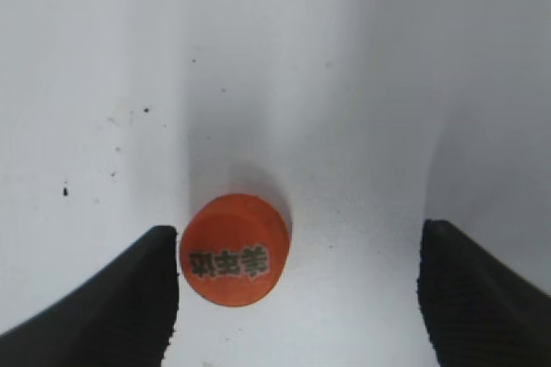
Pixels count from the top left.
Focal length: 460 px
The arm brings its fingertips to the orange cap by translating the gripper 0.017 meters left, 0.004 meters up and 0.002 meters forward.
